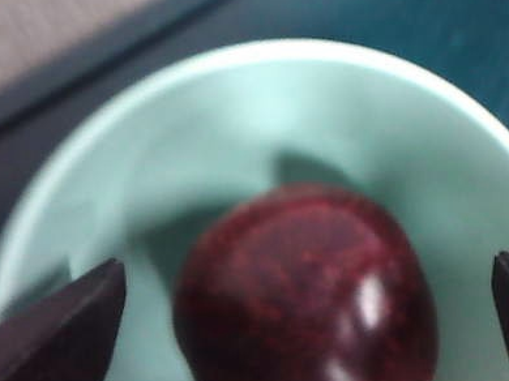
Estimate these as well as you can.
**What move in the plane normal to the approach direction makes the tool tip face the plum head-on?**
0.1 centimeters left; 0.3 centimeters down

